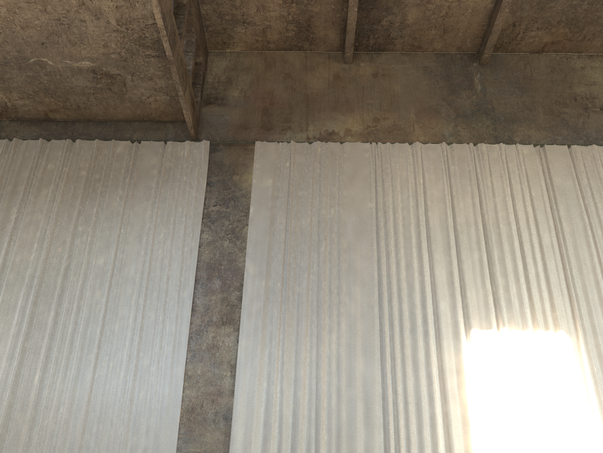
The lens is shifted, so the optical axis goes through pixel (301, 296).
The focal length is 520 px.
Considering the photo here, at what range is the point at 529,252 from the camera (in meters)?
9.99

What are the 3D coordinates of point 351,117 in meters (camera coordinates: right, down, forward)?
(1.12, -4.00, 11.60)

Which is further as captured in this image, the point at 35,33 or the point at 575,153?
the point at 575,153

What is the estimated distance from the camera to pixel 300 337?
9.28 m

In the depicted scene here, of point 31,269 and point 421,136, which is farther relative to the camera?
point 421,136

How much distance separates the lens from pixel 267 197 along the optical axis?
34.6ft

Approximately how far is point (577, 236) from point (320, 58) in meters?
7.05

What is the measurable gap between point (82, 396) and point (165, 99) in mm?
6316

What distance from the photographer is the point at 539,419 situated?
870cm

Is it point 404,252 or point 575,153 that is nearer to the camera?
point 404,252

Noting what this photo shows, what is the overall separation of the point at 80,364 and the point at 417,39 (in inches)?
401

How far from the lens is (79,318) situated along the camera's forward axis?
9.54m

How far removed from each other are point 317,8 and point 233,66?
2.33 m

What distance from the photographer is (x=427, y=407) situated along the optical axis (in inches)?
347

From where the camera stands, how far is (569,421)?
8.67 m

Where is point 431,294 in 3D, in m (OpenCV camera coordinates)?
(2.44, -0.04, 9.71)

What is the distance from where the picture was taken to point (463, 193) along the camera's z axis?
10564 mm

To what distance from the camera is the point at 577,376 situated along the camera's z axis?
902 cm

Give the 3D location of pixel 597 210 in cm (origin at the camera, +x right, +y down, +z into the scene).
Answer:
(592, -171, 1034)

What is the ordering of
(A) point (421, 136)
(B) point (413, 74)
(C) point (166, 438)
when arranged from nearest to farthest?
(C) point (166, 438)
(A) point (421, 136)
(B) point (413, 74)

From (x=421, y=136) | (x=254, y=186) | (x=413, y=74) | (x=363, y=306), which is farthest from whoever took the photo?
(x=413, y=74)

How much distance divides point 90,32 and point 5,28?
1546 millimetres

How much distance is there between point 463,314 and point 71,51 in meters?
8.94
